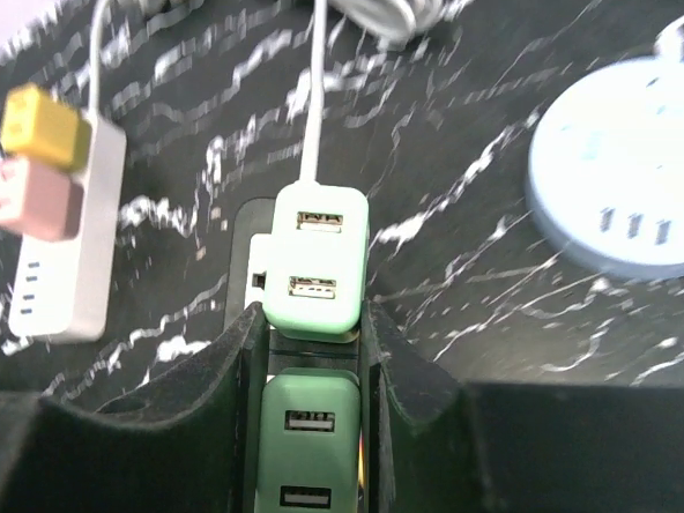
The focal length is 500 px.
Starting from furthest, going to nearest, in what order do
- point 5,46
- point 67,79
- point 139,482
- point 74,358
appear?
point 5,46
point 67,79
point 74,358
point 139,482

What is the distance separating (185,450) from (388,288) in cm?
22.2

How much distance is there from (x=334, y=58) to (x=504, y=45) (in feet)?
0.368

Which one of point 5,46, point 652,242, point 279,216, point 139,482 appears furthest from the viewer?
point 5,46

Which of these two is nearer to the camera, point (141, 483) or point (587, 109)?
point (141, 483)

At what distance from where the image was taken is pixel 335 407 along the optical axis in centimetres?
12.3

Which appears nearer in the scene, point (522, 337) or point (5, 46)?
point (522, 337)

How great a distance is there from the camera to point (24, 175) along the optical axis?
289mm

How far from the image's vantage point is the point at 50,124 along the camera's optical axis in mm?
311

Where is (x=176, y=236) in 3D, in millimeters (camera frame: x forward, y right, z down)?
(340, -113, -14)

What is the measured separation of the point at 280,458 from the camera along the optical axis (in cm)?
12.1

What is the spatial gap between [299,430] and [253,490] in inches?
0.72

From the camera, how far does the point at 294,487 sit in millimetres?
120

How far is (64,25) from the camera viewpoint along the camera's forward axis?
0.442 m

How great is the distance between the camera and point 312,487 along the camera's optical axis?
0.392ft

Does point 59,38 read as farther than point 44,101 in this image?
Yes

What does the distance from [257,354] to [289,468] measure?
0.093 feet

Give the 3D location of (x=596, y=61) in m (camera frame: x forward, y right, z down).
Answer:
(0.290, 0.149, -0.114)

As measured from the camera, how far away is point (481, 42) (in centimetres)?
31.6

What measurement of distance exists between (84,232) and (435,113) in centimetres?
23.8

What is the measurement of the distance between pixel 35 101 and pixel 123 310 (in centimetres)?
14.2

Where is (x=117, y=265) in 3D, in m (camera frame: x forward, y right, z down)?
(0.347, -0.156, 0.006)

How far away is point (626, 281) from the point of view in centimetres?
25.2
